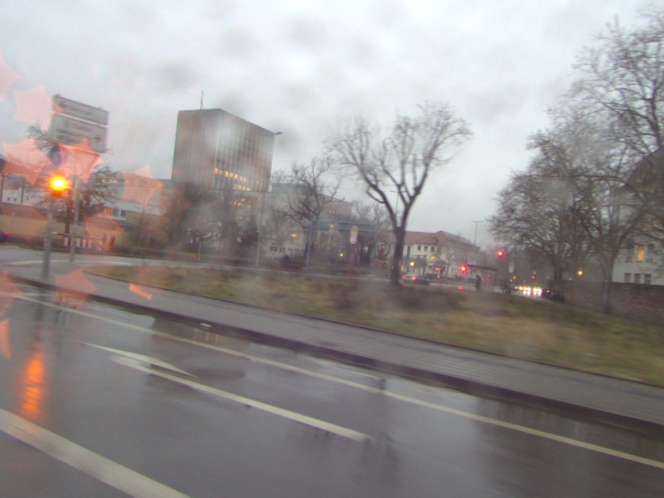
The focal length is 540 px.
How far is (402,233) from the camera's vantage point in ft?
101

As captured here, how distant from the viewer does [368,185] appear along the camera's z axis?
30.1 m

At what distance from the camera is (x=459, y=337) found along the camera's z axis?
40.4ft

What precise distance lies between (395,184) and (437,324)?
18.1 meters

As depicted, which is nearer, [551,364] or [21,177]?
[551,364]

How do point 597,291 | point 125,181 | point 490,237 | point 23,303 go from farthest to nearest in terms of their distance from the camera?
point 490,237
point 597,291
point 125,181
point 23,303

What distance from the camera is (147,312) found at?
1233 centimetres

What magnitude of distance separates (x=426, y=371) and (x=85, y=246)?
3323cm

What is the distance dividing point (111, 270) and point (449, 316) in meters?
12.3

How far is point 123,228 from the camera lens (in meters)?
17.4

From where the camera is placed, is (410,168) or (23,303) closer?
(23,303)

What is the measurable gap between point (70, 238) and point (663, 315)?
37830 millimetres

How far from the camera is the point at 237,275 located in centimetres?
2161

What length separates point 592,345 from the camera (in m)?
12.9

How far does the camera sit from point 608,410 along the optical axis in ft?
24.3

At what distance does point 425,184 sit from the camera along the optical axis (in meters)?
31.8

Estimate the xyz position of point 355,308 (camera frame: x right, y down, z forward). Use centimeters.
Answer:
(64, 158, 1469)

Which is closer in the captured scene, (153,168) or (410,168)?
(153,168)

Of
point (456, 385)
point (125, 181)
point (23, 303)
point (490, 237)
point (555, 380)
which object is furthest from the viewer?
point (490, 237)

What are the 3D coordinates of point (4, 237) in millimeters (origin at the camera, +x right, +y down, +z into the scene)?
(-9511, -321, 15742)

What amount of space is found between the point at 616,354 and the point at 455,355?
162 inches

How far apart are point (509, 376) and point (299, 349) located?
3.75 m

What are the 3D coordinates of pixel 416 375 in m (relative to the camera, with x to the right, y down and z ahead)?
(1.39, 2.00, 8.80)
